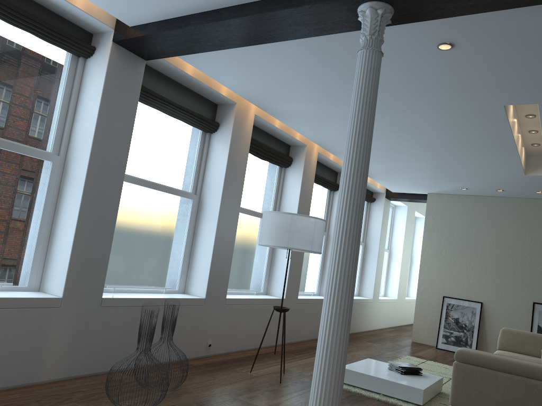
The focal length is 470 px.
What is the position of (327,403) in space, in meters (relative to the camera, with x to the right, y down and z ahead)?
(0.32, 1.13, 2.64)

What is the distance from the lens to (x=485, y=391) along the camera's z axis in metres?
3.91

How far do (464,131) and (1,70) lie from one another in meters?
4.67

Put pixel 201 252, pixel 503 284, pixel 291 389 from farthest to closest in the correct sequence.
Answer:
pixel 503 284 > pixel 201 252 > pixel 291 389

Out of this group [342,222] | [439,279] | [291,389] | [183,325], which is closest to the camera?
[342,222]

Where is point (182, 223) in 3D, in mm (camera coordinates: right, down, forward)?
(-1029, 243, 5445)

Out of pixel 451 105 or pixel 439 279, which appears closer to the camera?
pixel 451 105

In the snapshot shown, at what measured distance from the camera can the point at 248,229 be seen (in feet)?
21.6

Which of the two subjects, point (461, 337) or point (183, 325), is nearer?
point (183, 325)

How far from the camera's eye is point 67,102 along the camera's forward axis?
4153mm

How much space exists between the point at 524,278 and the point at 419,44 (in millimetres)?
6485

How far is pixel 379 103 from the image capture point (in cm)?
491

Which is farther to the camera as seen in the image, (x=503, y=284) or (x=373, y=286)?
(x=373, y=286)

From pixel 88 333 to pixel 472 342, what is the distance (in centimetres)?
706

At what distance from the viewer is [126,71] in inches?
166

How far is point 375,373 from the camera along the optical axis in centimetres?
502

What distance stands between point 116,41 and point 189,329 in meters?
3.03

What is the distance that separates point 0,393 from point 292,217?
2.87 metres

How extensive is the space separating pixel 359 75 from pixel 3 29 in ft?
9.20

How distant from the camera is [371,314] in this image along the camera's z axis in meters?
10.1

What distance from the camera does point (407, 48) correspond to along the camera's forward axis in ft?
11.9

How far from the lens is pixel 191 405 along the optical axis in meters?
3.73

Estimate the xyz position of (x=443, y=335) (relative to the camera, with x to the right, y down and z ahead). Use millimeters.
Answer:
(3248, 2492, 8823)
